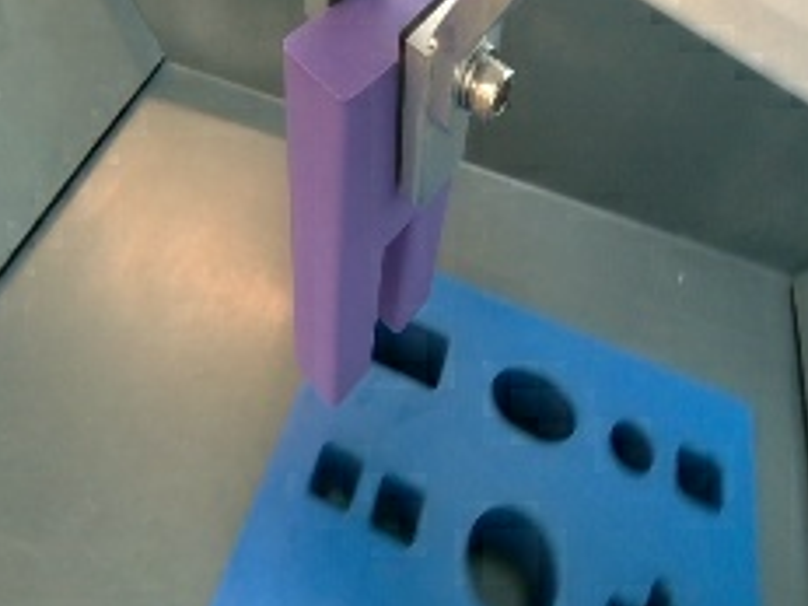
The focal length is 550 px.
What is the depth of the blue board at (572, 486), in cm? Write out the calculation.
Real span ≈ 24.5 cm
Opposite edges: (264, 486), (753, 486)
Apparent span = 753 - 264 = 489 px
Distance from the camera = focal length × real span / apparent span = 550 × 24.5 / 489 = 27.6 cm
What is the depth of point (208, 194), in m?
0.436
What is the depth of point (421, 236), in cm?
18.1
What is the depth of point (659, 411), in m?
0.290
